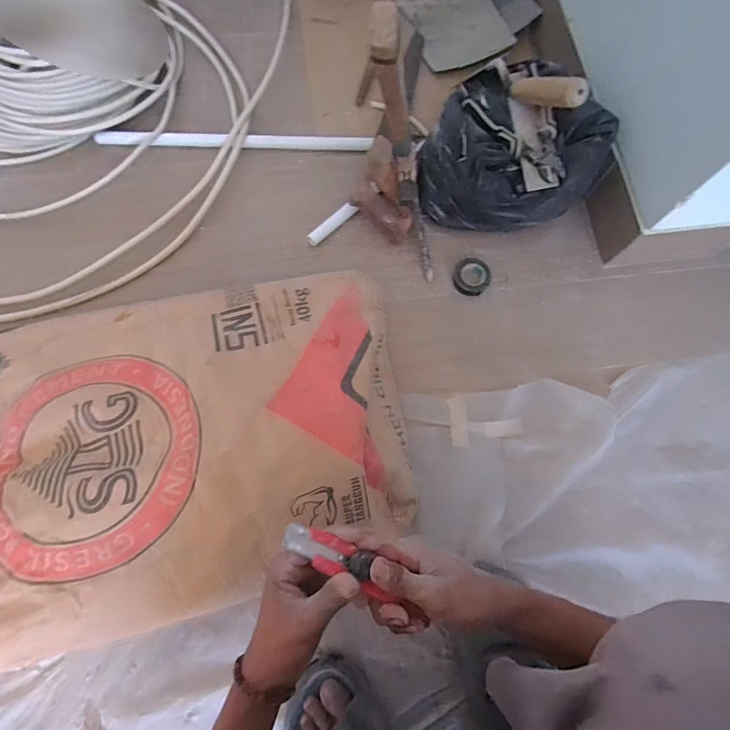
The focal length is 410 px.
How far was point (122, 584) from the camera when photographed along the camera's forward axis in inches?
15.73

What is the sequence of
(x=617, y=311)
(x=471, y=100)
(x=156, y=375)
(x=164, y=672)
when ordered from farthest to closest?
1. (x=617, y=311)
2. (x=471, y=100)
3. (x=164, y=672)
4. (x=156, y=375)

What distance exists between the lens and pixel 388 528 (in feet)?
1.609

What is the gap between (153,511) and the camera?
1.301 ft

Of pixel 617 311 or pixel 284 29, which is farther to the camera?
pixel 284 29

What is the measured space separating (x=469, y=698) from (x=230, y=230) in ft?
2.407

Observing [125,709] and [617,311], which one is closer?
[125,709]

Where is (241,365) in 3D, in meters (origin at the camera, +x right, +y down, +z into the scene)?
(-0.141, 0.000, 0.466)

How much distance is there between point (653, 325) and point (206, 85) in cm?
87.1

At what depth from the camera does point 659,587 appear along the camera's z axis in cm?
53.3

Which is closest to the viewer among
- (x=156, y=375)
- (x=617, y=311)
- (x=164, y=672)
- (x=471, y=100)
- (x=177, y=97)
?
(x=156, y=375)

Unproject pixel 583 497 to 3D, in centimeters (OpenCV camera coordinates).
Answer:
(30.3, 18.4, 56.5)

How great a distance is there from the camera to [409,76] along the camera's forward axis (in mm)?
740

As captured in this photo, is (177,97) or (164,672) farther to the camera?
(177,97)

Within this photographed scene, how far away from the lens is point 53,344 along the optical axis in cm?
48.8

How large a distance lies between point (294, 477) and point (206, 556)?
0.116m

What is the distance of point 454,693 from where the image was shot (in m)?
0.499

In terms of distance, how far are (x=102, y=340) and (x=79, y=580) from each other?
0.257 metres

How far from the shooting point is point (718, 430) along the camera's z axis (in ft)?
1.954

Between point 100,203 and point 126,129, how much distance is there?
145mm

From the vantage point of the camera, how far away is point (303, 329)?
49.6 cm

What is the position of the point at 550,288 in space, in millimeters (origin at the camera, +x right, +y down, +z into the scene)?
(294, -121, 644)

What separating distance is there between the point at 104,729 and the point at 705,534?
81.0 centimetres
